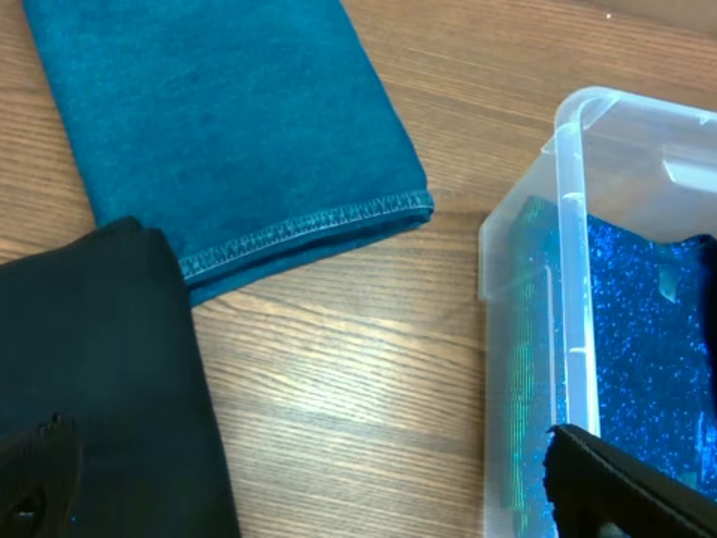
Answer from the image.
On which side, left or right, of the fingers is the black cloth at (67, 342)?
Left, as far as I can tell.

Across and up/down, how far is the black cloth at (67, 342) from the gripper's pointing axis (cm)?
You'd move 13.1 centimeters to the left and 7.8 centimeters down.

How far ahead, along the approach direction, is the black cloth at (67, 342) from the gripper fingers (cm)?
Still 14.6 centimeters.

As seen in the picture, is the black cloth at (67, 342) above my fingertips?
Yes.

